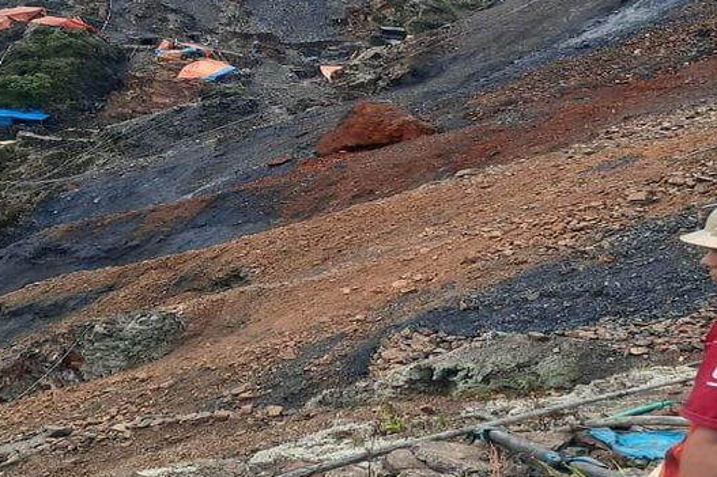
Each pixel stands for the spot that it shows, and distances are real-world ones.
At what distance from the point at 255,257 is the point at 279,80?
16.6 meters

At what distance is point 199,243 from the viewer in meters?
11.9

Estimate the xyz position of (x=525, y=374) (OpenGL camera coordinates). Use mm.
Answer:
(1045, -850, -5308)

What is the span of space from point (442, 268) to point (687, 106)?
4662 millimetres

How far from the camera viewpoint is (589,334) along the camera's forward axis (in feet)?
18.6

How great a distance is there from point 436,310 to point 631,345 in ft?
5.46

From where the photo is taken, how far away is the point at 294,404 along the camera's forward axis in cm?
612

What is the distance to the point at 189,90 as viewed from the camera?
2578 centimetres

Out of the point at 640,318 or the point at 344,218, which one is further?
the point at 344,218

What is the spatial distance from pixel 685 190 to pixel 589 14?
41.6 ft

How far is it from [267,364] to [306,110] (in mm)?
12563

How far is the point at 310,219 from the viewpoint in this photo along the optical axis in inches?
436

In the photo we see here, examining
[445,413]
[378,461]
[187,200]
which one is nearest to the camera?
[378,461]

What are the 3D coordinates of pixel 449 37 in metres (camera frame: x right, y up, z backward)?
(2.30, 5.06, -21.52)

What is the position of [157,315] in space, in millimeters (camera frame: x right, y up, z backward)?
(-1968, -760, -8487)

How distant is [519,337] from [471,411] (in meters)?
1.18

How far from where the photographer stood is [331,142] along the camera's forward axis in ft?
45.3

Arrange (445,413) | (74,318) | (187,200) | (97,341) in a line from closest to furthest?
(445,413) < (97,341) < (74,318) < (187,200)

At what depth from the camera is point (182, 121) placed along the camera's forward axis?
65.3 feet

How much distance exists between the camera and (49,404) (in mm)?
7590

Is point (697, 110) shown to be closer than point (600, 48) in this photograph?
Yes

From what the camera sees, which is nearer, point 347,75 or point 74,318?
point 74,318

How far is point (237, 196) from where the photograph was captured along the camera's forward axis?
42.3ft
